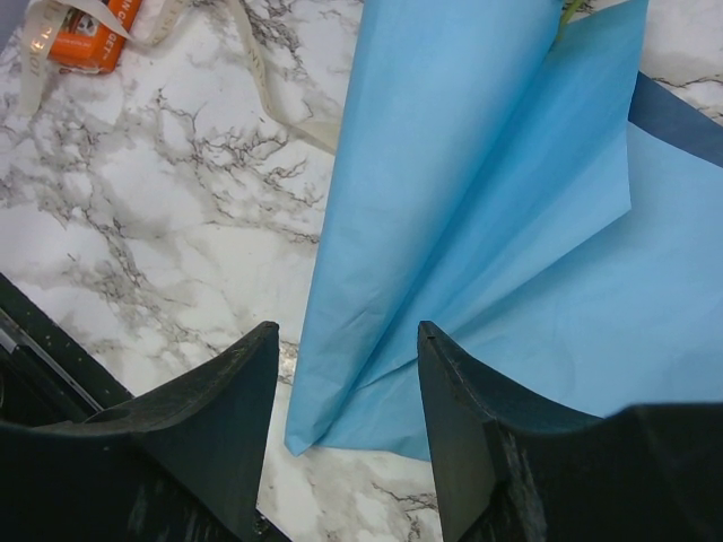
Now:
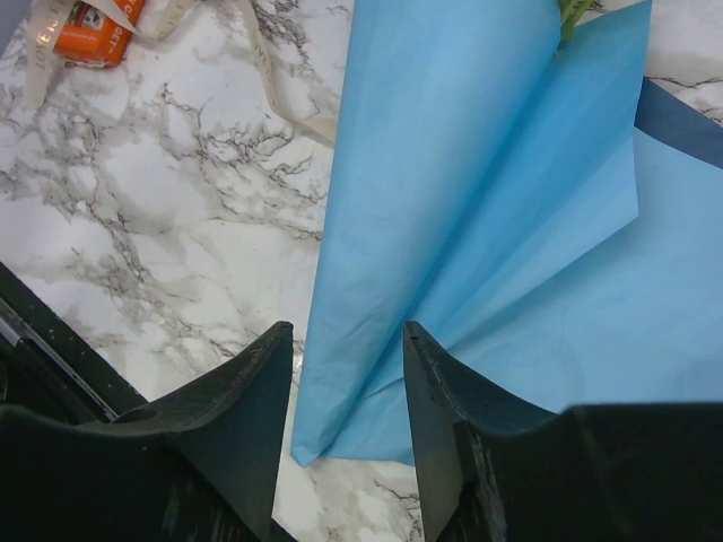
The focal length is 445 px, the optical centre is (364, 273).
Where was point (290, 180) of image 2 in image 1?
[285, 183]
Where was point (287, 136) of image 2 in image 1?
[281, 139]
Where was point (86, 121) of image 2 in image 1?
[81, 127]
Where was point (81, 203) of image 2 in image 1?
[77, 209]
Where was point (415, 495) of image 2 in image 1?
[413, 496]
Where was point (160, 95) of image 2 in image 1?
[155, 100]
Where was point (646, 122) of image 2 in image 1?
[641, 117]
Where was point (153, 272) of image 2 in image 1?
[149, 277]
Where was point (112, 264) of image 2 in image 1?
[108, 270]
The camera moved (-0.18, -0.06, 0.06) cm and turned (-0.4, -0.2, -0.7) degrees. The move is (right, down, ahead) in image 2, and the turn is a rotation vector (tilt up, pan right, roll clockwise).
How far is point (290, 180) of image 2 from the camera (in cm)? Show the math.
In image 1: (285, 183)
Lens distortion: small
Corrected for the turn = (285, 183) rotated by (0.4, 0.2, 0.7) degrees = (288, 179)
Parallax in x = 288 - 290 = -2 px, too small to triangulate
Depth by eye ≈ 32.1 cm
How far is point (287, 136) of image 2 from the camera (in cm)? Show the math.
In image 1: (281, 139)
Lens distortion: small
Corrected for the turn = (281, 139) rotated by (0.4, 0.2, 0.7) degrees = (284, 135)
Parallax in x = 284 - 287 = -3 px, too small to triangulate
Depth by eye ≈ 32.9 cm
